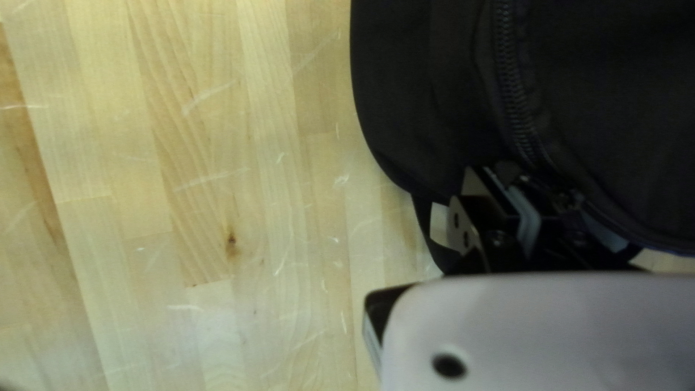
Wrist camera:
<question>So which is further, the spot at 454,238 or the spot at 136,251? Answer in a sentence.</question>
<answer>I'd go with the spot at 136,251.</answer>
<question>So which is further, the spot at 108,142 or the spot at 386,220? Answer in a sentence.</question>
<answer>I'd go with the spot at 386,220.</answer>
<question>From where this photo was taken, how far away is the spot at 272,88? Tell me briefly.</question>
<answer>About 233 mm.</answer>
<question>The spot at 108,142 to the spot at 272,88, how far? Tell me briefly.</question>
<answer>About 97 mm, straight-line.</answer>
